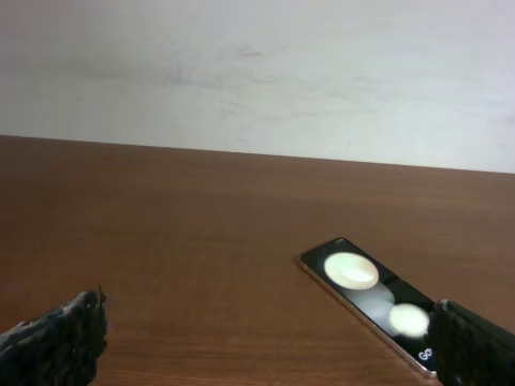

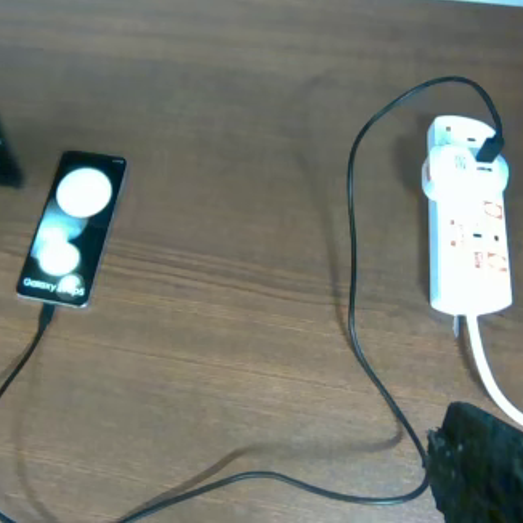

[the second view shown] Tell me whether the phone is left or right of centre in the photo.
left

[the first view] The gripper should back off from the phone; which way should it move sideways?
left

